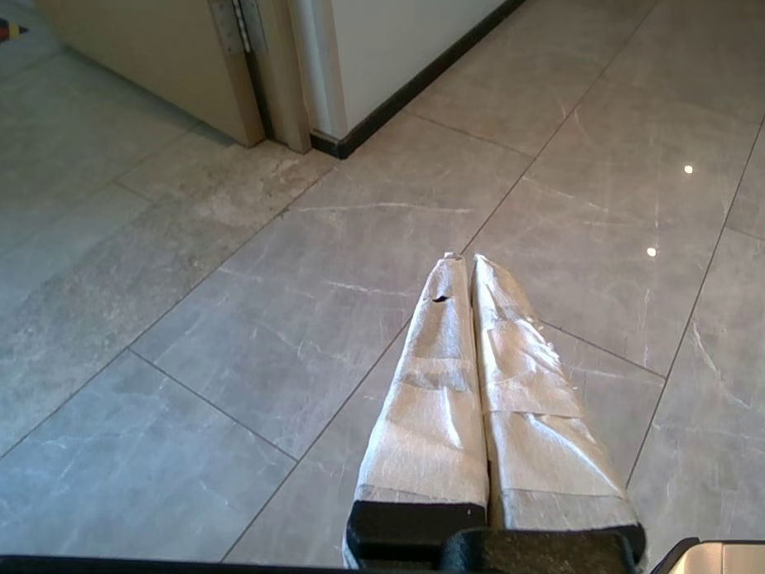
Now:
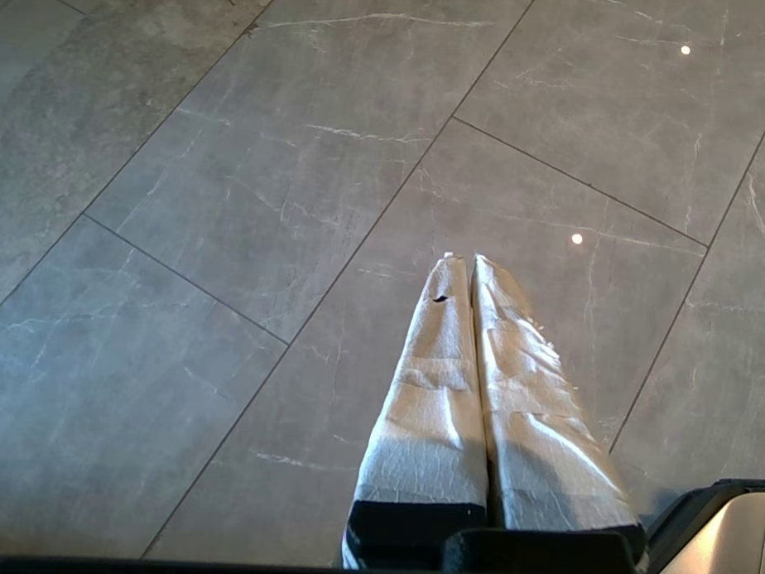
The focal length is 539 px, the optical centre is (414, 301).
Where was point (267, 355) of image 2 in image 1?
[277, 470]
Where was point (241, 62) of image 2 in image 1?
[273, 236]
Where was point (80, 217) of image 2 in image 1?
[124, 351]
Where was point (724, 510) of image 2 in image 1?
[684, 559]
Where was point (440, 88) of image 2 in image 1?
[434, 255]
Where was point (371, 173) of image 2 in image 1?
[376, 319]
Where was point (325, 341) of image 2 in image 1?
[331, 458]
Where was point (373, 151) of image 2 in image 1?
[379, 302]
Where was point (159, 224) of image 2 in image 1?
[192, 358]
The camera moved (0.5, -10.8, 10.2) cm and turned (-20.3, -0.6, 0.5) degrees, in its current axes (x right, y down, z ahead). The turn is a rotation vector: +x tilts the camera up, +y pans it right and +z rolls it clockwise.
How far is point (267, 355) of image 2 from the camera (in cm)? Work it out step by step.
In image 1: (277, 470)
Lens distortion: small
Without the rotation = (277, 470) rotated by (20.3, 0.6, -0.5) degrees = (290, 275)
Disparity in y = 275 - 355 = -80 px
Pixels from centre = 275 - 301 = -26 px
Depth = (focal length * move down - pixels from centre * move ahead) / disparity = (539 * (-10.8) - (-26) * 10.2) / (-80) = (-5821.2 - (-265.2)) / (-80) = -5556 / (-80) = 69.5 cm
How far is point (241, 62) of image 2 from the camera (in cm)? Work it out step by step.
In image 1: (273, 236)
Lens distortion: small
Without the rotation = (273, 236) rotated by (20.3, 0.6, -0.5) degrees = (262, 26)
Disparity in y = 26 - 62 = -36 px
Pixels from centre = 26 - 301 = -275 px
Depth = (focal length * move down - pixels from centre * move ahead) / disparity = (539 * (-10.8) - (-275) * 10.2) / (-36) = (-5821.2 - (-2805)) / (-36) = -3016.2 / (-36) = 83.8 cm
